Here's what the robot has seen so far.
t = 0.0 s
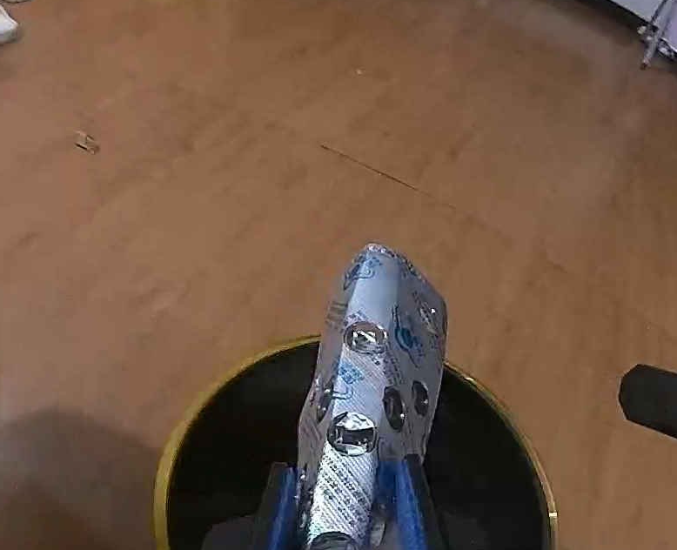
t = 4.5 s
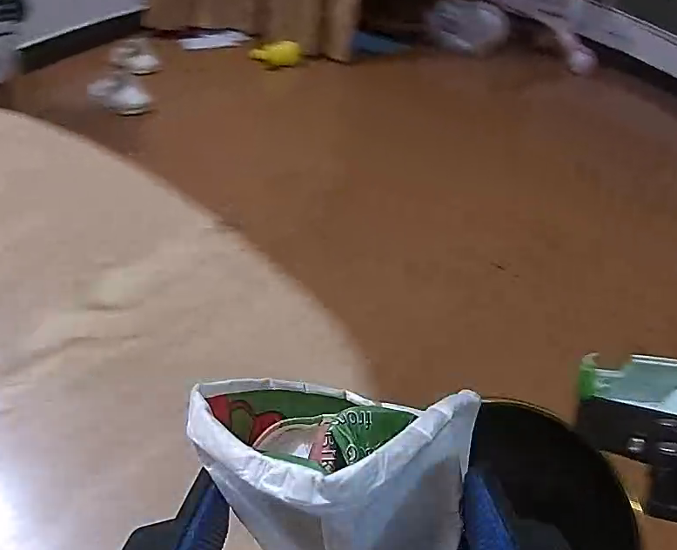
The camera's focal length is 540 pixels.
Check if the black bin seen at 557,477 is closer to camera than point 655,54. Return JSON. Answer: {"estimate": true}
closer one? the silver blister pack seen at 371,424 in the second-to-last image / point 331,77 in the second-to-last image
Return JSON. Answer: {"estimate": "silver blister pack seen at 371,424 in the second-to-last image"}
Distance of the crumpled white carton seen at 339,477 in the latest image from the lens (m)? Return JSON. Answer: {"estimate_m": 0.087}
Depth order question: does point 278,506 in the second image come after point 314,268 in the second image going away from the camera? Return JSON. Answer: {"estimate": false}
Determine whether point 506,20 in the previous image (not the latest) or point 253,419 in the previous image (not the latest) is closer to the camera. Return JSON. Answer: {"estimate": "point 253,419 in the previous image (not the latest)"}
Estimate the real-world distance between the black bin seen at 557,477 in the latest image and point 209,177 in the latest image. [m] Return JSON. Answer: {"estimate_m": 0.928}
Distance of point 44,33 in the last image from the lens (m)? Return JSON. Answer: {"estimate_m": 1.615}
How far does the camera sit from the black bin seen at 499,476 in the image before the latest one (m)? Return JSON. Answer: {"estimate_m": 0.345}
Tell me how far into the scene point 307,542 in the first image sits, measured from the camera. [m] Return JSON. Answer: {"estimate_m": 0.098}
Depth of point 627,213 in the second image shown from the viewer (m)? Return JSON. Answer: {"estimate_m": 1.289}
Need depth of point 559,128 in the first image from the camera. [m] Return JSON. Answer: {"estimate_m": 1.230}
